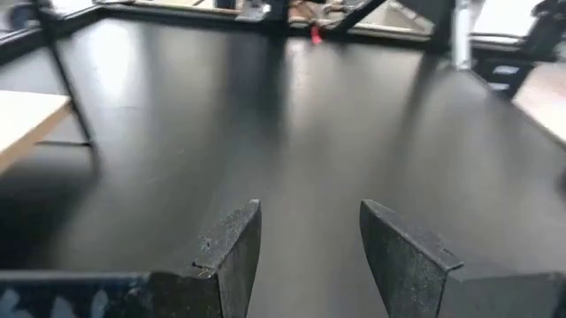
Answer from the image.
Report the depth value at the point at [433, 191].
0.273 m or so.

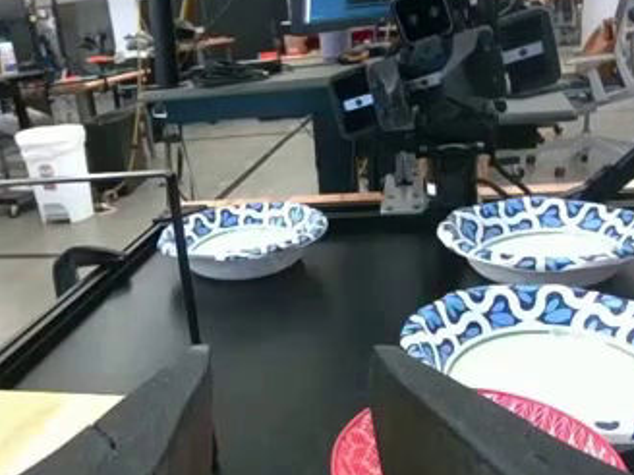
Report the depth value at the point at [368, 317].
0.548 m or so.

